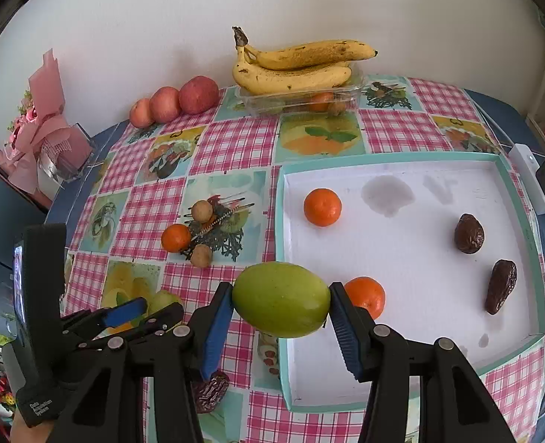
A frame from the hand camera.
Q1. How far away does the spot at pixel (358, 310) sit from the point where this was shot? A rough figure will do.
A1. 9 cm

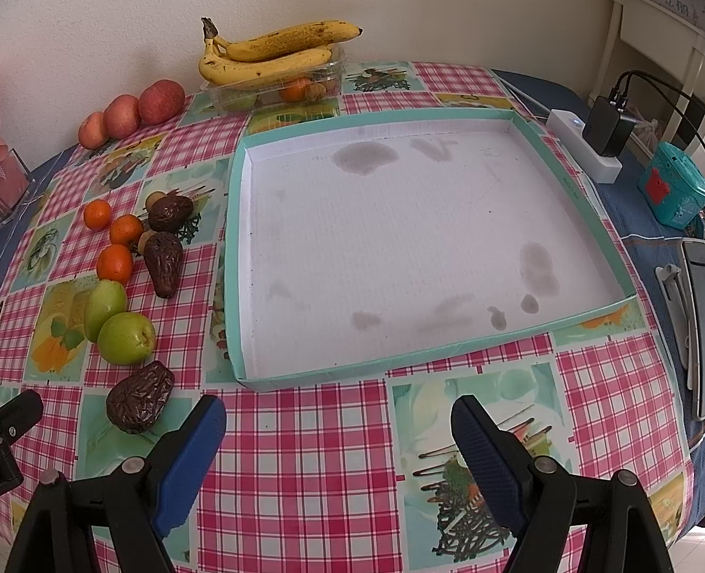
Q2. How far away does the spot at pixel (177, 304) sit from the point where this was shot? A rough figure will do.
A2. 23 cm

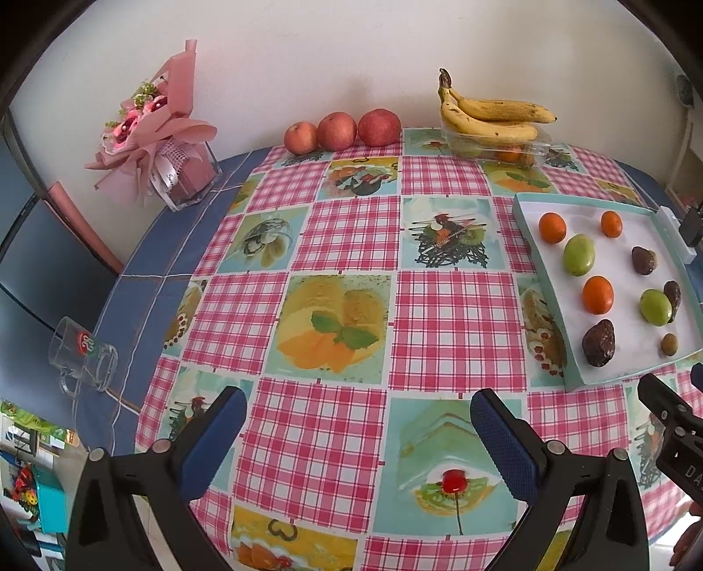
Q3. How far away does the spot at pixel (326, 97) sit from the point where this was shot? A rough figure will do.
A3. 42 cm

